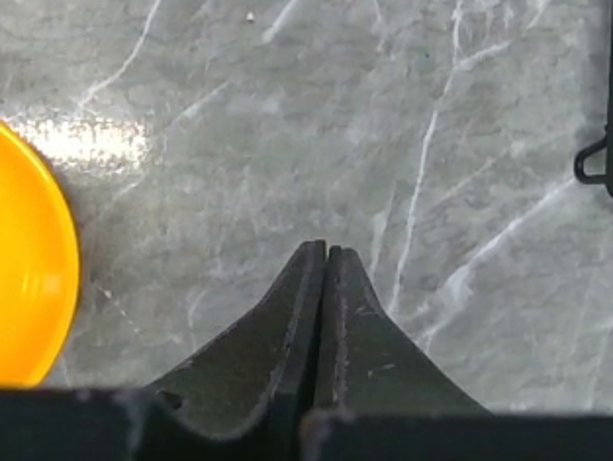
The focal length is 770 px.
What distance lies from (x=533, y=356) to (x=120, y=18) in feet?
0.733

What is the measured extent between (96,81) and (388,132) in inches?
4.64

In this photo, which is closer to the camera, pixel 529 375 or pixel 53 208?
pixel 53 208

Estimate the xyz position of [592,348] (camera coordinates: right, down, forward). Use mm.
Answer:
(130, 53, 344)

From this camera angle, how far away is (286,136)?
310mm

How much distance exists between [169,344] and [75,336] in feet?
0.113

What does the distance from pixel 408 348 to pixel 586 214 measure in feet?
0.896

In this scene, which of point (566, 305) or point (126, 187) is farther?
point (566, 305)

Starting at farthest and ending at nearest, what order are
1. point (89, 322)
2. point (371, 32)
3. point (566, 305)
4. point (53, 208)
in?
1. point (566, 305)
2. point (371, 32)
3. point (89, 322)
4. point (53, 208)

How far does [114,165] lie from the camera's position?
296 millimetres

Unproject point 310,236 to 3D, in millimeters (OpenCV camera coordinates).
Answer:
(2, 2, 313)

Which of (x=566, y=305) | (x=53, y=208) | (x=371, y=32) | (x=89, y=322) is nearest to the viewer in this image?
(x=53, y=208)

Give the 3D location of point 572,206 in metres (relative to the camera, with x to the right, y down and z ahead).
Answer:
(0.121, -0.011, 0.340)

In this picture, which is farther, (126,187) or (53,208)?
(126,187)

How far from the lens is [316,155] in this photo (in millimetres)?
313

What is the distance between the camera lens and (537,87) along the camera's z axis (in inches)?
13.18

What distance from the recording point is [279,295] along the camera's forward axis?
0.115 metres

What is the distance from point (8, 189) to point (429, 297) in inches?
6.69

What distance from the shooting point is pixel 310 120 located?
1.024 ft

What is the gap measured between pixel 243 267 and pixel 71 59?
10.3 centimetres

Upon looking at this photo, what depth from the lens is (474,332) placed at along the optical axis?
330 millimetres

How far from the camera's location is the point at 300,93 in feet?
1.020

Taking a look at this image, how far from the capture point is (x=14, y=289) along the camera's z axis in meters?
0.262
